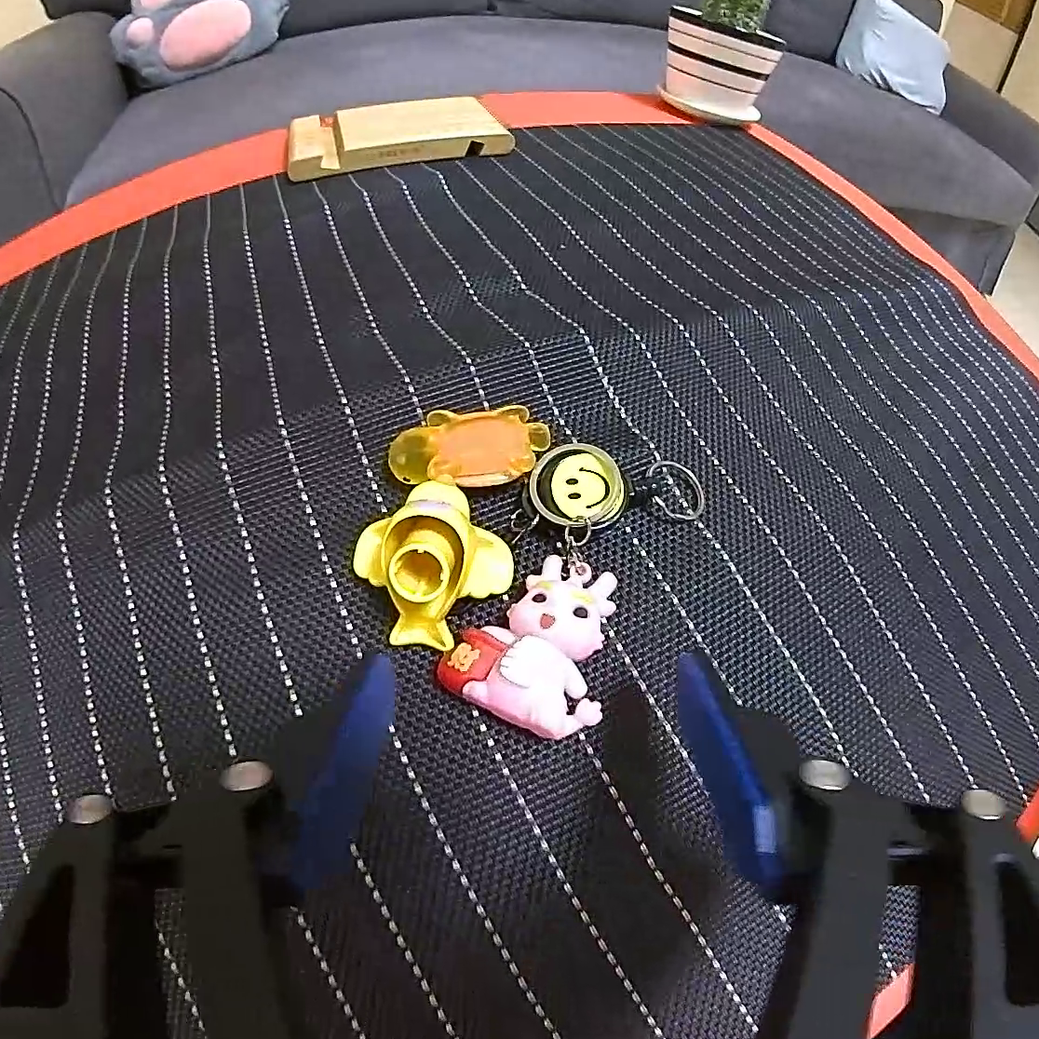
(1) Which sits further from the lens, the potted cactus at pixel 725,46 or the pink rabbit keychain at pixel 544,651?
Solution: The potted cactus.
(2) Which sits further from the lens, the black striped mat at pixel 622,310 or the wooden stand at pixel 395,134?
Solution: The wooden stand.
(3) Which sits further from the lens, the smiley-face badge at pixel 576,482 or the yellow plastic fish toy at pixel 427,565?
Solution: The smiley-face badge.
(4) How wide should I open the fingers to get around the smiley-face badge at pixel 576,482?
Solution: Roughly 2.6 cm.
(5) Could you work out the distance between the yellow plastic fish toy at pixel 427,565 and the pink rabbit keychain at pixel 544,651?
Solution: Roughly 3.2 cm.
